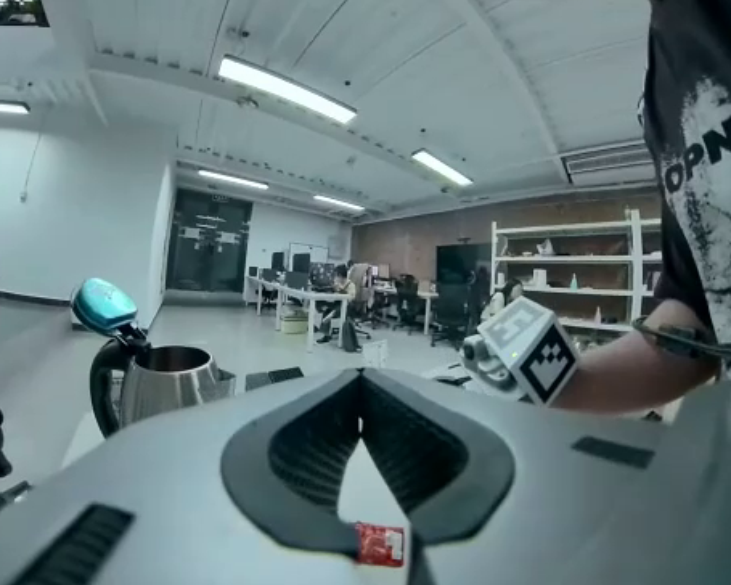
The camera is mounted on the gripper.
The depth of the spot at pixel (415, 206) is 490.0 cm.
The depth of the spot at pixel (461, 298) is 392.9 cm.
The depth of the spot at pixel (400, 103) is 204.0 cm.
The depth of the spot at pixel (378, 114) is 226.3 cm.
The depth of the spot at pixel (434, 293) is 452.2 cm.
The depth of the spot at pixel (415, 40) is 123.8 cm.
